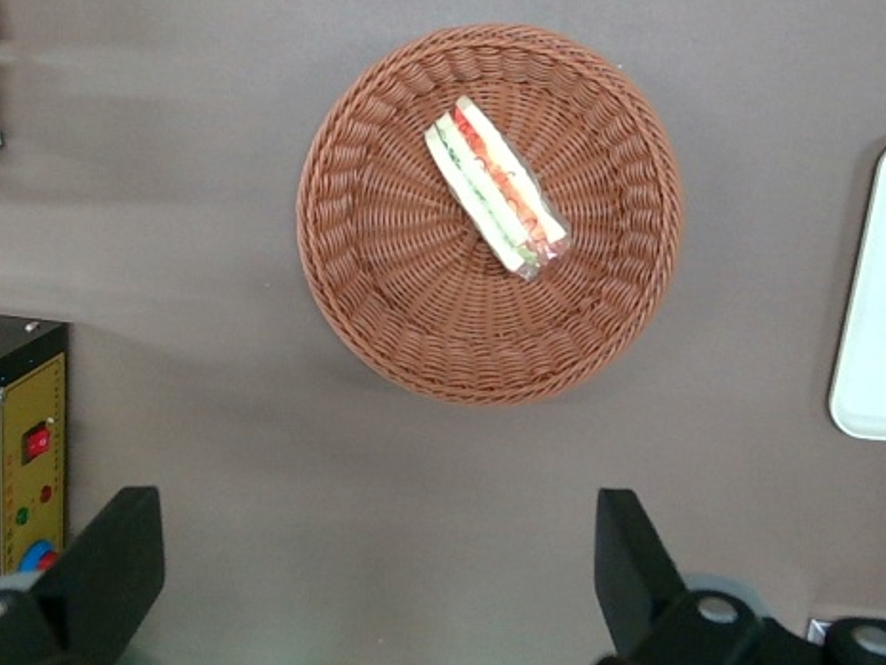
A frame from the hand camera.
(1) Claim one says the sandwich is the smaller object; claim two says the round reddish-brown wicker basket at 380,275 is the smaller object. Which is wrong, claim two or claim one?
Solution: Claim two.
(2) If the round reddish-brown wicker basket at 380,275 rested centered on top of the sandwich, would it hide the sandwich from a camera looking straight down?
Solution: Yes.
